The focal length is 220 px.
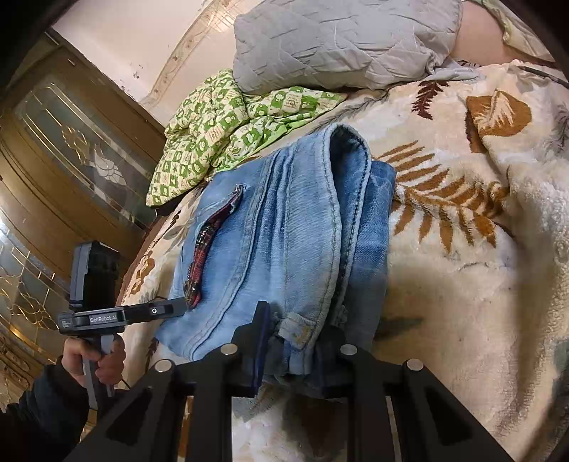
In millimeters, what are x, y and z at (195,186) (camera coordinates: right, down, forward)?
(-267, -185, 570)

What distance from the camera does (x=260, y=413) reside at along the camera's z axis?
115mm

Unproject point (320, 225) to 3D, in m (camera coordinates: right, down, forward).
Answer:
(0.017, -0.013, 0.114)

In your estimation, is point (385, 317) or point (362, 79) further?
point (362, 79)

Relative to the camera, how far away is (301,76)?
0.33 meters

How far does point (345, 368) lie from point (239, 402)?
0.10m

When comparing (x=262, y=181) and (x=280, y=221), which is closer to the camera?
(x=280, y=221)

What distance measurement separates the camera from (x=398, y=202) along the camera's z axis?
153mm

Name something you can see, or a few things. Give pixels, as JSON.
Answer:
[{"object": "pants", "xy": [284, 231]}]

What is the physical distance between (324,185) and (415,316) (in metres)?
0.09

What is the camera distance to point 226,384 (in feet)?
0.21

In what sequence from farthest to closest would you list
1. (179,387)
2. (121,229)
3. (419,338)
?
(121,229)
(419,338)
(179,387)

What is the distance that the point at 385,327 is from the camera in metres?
0.11

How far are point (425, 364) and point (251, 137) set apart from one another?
48.7 cm

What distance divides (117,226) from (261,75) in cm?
96.7

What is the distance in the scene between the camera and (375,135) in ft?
0.73

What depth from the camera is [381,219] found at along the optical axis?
0.13 meters

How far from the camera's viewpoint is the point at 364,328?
3.96 inches
